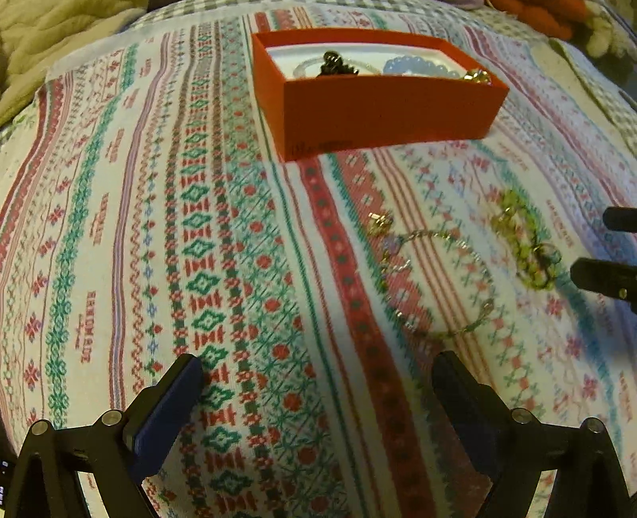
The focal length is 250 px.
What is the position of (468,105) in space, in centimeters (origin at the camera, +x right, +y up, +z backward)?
(11.8, 12.6, -17.6)

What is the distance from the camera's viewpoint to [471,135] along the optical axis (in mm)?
207

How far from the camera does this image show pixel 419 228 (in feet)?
0.53

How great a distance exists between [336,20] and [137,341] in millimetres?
423

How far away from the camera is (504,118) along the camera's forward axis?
234 millimetres

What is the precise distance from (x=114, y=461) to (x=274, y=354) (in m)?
0.09

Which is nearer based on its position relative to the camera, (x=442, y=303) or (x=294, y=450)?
(x=294, y=450)

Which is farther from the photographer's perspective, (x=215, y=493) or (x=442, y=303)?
(x=442, y=303)

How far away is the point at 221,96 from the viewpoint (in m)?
0.21

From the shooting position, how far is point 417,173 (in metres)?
0.18

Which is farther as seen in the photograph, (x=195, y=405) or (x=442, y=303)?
(x=442, y=303)

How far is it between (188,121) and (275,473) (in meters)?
0.24

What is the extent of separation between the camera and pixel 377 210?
16.7cm

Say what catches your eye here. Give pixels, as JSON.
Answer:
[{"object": "pale blue bead bracelet", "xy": [418, 68]}, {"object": "thin chain bracelet", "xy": [438, 279]}]

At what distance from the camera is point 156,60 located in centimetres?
24.1

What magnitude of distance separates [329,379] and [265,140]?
0.16 m

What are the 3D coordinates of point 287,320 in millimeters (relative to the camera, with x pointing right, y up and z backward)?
(-14, -25, -132)

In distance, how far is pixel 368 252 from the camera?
15.3 centimetres
